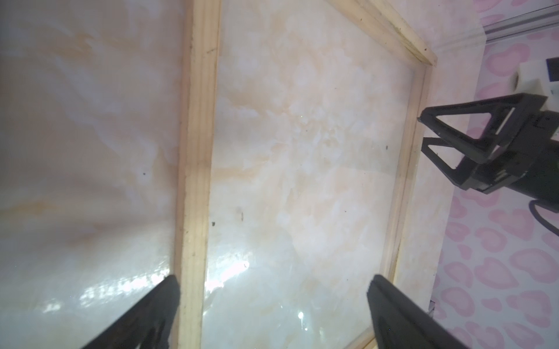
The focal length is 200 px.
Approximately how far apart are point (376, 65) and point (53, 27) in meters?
0.272

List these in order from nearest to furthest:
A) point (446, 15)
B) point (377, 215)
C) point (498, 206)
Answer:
point (377, 215)
point (446, 15)
point (498, 206)

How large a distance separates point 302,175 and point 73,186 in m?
0.158

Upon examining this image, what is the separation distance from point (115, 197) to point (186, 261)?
0.175 feet

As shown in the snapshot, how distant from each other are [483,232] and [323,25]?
0.688 meters

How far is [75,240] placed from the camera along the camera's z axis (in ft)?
0.331

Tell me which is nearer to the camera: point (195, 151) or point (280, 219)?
point (195, 151)

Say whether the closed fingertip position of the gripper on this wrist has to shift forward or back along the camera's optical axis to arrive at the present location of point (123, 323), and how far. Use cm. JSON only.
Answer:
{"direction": "back", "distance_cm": 2.9}

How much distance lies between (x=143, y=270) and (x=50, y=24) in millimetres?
124

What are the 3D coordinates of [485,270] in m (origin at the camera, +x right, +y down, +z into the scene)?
(0.573, 0.242, 0.525)

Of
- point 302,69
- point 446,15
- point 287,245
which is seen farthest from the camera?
point 446,15

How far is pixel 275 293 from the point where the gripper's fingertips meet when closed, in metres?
0.113

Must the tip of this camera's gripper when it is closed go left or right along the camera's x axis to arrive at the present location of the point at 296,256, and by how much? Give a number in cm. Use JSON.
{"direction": "right", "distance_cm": 2.5}

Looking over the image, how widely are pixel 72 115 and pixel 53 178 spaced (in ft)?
0.097

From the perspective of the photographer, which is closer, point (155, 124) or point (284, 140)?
point (155, 124)

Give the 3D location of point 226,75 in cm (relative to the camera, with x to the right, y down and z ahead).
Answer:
(-3.1, -6.2, 13.3)

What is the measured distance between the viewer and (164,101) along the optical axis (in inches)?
4.48

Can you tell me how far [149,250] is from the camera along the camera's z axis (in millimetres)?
121

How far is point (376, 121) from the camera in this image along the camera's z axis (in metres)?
0.250

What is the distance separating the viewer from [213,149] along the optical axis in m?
0.135

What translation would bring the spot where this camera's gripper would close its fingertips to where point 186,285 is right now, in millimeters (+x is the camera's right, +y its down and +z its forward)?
(-54, 15, 30)

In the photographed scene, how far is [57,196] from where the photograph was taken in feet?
0.310

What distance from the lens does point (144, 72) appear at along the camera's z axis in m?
0.107

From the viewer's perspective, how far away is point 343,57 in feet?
0.648

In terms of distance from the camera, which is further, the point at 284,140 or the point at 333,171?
the point at 333,171

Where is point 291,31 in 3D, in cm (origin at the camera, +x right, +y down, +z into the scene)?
(1.6, -10.7, 15.7)

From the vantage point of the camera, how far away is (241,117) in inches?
5.64
